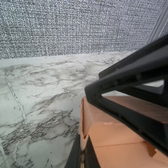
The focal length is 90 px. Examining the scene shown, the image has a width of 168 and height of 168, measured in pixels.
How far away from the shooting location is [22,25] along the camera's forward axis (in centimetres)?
34.6

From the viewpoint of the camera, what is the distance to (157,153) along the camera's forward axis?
0.497 ft

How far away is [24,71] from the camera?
0.294 metres

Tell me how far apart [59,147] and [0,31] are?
1.356 feet

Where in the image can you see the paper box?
[117,138]

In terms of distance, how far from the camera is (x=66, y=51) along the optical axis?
0.456m

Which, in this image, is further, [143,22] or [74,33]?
[143,22]

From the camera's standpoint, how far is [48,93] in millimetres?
237

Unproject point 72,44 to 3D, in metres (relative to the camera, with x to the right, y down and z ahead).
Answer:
(-0.055, -0.177, 0.452)

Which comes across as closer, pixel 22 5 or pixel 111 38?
pixel 22 5

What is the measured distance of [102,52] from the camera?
49.0cm

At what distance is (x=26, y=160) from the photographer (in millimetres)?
133

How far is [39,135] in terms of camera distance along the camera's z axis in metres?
0.161

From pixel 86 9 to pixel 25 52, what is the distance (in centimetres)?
30.8

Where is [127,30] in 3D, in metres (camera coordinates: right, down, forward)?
(0.243, -0.278, 0.539)

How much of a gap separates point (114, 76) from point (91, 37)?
0.463 meters

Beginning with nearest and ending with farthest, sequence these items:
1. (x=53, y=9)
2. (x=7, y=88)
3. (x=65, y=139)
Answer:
1. (x=65, y=139)
2. (x=7, y=88)
3. (x=53, y=9)
